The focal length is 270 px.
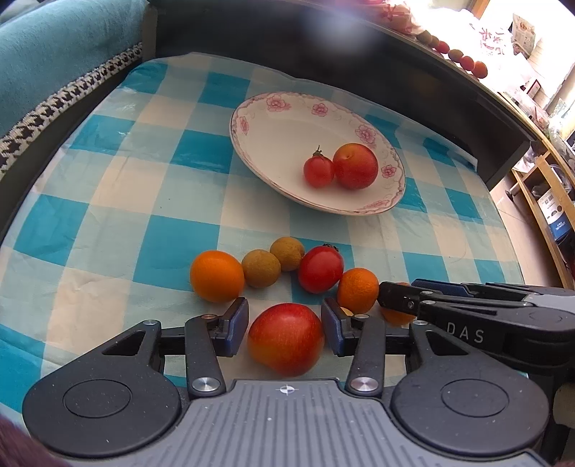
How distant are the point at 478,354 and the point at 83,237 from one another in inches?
9.33

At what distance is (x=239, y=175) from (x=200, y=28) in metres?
0.211

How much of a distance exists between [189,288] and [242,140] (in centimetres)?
14.2

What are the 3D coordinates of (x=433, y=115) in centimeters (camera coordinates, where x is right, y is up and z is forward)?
(22.5, 19.6, 33.3)

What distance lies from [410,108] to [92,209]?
1.355 ft

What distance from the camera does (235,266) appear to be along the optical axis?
0.535 feet

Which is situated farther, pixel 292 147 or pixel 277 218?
pixel 292 147

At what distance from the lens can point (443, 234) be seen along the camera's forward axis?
273mm

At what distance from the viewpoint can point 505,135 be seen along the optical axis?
330 millimetres

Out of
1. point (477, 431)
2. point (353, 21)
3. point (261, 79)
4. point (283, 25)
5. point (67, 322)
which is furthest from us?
point (261, 79)

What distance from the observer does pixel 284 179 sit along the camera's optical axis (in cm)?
24.2

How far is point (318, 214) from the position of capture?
24.0 cm

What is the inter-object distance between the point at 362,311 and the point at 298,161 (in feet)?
0.521

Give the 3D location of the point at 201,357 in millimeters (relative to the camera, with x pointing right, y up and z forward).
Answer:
(-26, -35, 74)

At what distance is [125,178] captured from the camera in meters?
0.198

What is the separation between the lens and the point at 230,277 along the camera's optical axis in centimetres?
15.8

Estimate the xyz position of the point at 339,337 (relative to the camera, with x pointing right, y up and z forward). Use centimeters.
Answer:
(2.2, -3.9, 10.5)

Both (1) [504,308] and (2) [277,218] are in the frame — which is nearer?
(1) [504,308]

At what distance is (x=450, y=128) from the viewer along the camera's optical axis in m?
0.347

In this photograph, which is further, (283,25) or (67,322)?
(283,25)

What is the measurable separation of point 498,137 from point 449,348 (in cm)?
47.0

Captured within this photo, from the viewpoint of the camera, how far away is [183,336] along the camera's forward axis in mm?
93

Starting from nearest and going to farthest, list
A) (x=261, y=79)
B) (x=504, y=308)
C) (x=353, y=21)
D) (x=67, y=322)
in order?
1. (x=504, y=308)
2. (x=67, y=322)
3. (x=353, y=21)
4. (x=261, y=79)
